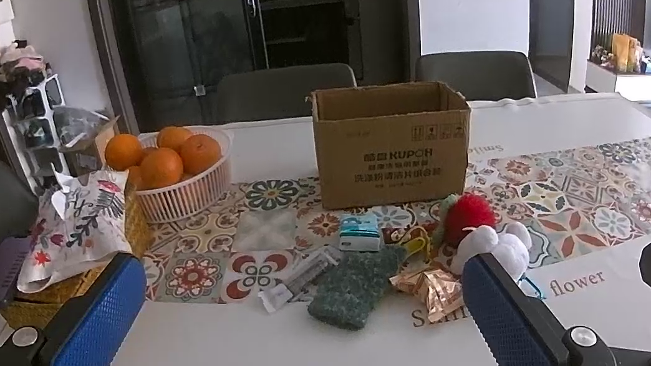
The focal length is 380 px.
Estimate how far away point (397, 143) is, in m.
0.545
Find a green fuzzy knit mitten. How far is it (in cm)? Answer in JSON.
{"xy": [351, 290], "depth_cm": 42.5}
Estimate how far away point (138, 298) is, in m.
0.105
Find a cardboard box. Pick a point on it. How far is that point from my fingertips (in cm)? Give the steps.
Where the fingertips would meet: pixel (302, 247), depth ≈ 13.1 cm
Cardboard box: pixel (393, 143), depth ≈ 54.6 cm
Ahead = object depth − fingertip depth = 54.6 − 13.1 = 41.5 cm
Right of the fingertips ≈ 13.0 cm
Down from the fingertips ≈ -4.0 cm
Straight-line distance = √(ahead² + right² + down²) = √(41.5² + 13.0² + (-4.0)²) = 43.7 cm
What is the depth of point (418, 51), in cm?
170.4
